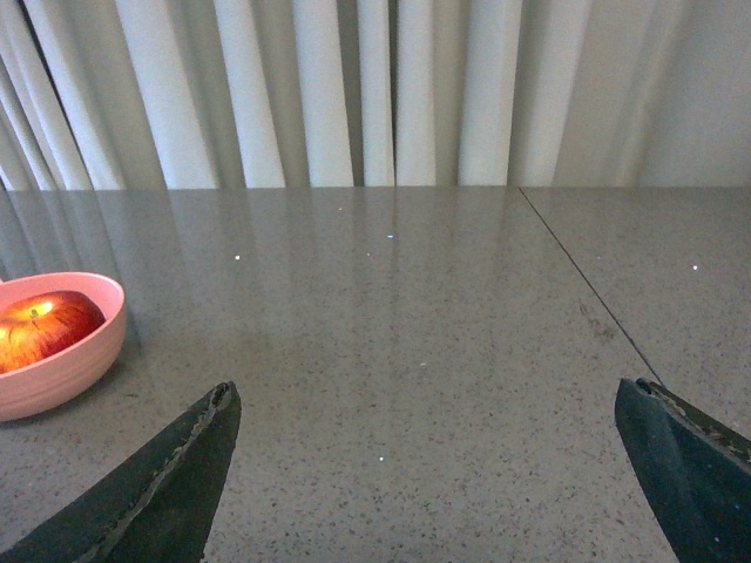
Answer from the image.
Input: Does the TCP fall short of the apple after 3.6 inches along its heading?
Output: Yes
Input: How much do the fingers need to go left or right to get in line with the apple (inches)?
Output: 9.2 inches left
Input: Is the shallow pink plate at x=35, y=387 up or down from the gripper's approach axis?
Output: Down
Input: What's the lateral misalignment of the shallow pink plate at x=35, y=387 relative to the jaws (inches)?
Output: 8.7 inches left
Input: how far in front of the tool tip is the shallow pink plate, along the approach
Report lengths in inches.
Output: Approximately 5.6 inches
